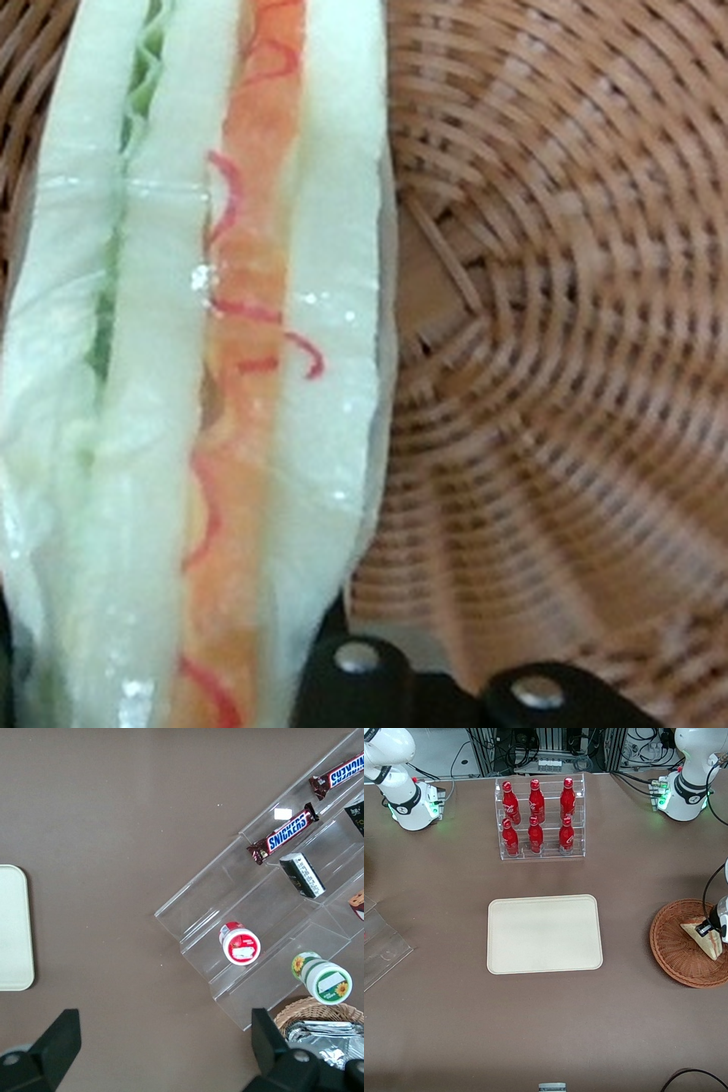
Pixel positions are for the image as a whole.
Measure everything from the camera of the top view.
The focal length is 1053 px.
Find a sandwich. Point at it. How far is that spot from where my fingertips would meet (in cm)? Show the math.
Where the fingertips would meet: pixel (186, 575), depth: about 16.3 cm
Sandwich: pixel (206, 386), depth: about 13.4 cm
Forward = object depth - fingertip depth = 13.4 - 16.3 = -2.9 cm
Right of the fingertips: about 0.5 cm
Down from the fingertips: about -3.4 cm
Straight-line distance = sqrt(forward^2 + right^2 + down^2) = sqrt((-2.9)^2 + 0.5^2 + (-3.4)^2) = 4.5 cm
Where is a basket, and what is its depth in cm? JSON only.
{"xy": [691, 117], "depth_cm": 20.5}
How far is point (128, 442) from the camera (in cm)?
13.1
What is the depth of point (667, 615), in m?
0.23
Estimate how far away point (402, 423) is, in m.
0.23
